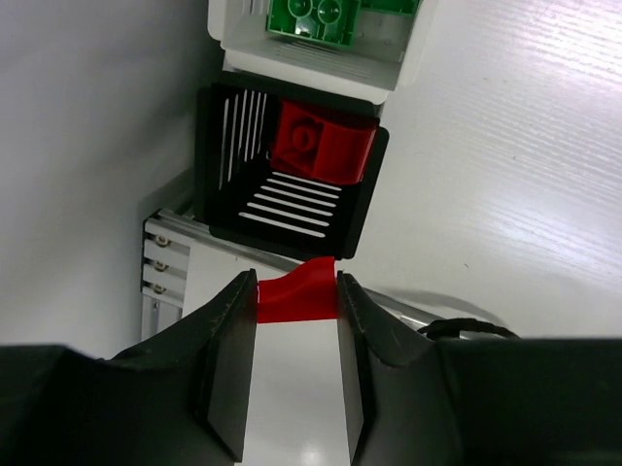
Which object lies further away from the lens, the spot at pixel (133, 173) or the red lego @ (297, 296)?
spot at pixel (133, 173)
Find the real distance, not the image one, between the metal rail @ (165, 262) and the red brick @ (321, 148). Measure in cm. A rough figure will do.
22
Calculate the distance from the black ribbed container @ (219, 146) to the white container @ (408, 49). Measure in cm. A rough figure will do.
10
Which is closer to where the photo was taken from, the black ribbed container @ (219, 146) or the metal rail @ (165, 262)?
black ribbed container
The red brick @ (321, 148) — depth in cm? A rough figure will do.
20
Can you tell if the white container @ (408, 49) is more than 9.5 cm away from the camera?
yes
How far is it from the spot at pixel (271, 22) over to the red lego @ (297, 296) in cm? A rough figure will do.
14
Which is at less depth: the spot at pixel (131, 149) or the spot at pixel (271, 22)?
spot at pixel (271, 22)
